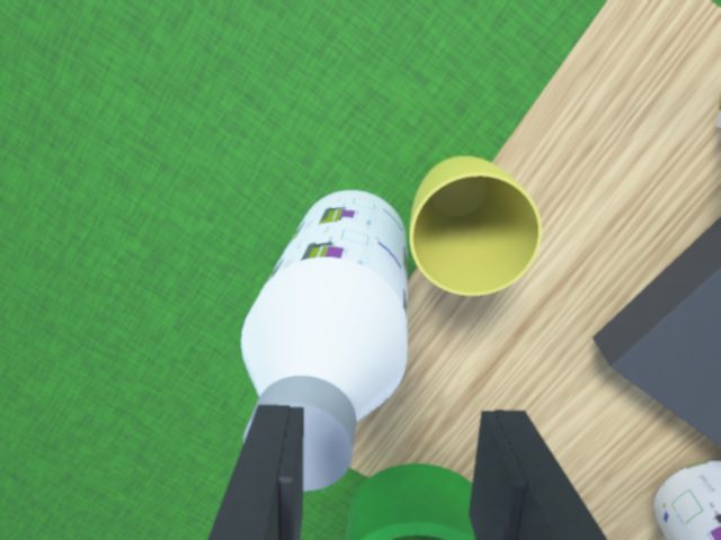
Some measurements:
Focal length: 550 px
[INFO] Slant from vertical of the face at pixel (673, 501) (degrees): 0
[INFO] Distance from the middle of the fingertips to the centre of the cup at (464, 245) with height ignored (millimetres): 30
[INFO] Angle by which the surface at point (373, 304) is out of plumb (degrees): 27
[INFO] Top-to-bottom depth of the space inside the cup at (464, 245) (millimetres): 77
